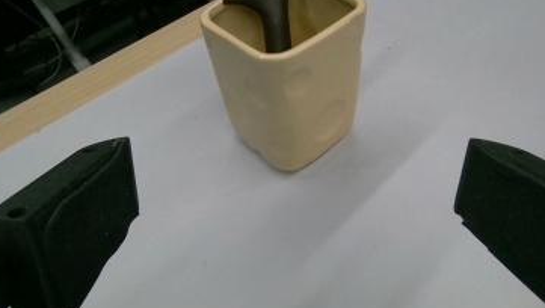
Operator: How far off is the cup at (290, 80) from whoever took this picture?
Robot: 17.8 cm
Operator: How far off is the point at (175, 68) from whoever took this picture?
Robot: 35.4 cm
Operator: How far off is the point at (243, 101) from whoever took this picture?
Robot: 21.5 cm
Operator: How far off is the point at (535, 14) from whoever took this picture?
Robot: 34.1 cm
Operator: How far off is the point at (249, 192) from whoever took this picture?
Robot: 24.7 cm
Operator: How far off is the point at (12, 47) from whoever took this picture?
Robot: 157.8 cm
